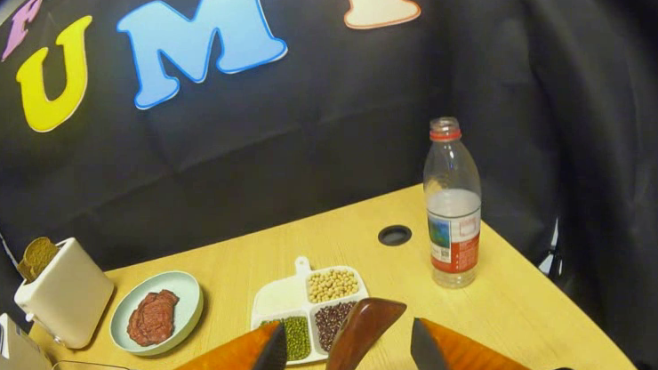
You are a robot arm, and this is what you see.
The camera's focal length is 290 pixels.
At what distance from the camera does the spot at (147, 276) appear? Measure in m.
approx. 0.498 metres
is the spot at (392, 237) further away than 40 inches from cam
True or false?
false
